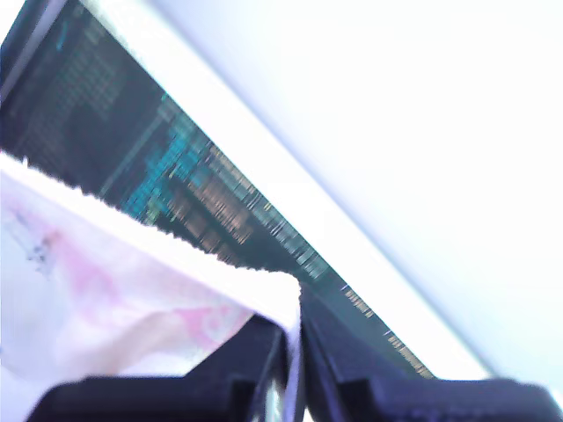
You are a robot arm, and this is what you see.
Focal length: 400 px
what is distance of the spot at pixel [237, 339] to the camera
9.2 centimeters
nearer the camera? the spot at pixel [117, 109] or the spot at pixel [512, 146]
the spot at pixel [512, 146]
How far is the spot at pixel [512, 146] to the spot at pixel [117, 109]?
27.7 centimeters
Distance from the spot at pixel [429, 208] to the spot at pixel [485, 148]?
5.1 centimeters
Determine the distance from the spot at pixel [247, 71] to the spot at pixel [237, 339].
22.5 centimeters
From where this photo was taken, how far away is the spot at pixel [247, 71]?
27.7 centimeters
Guess how far the spot at pixel [485, 148] is from the lens.
25.4 centimeters
Depth estimate for the spot at pixel [327, 144], please.
27.8 centimeters
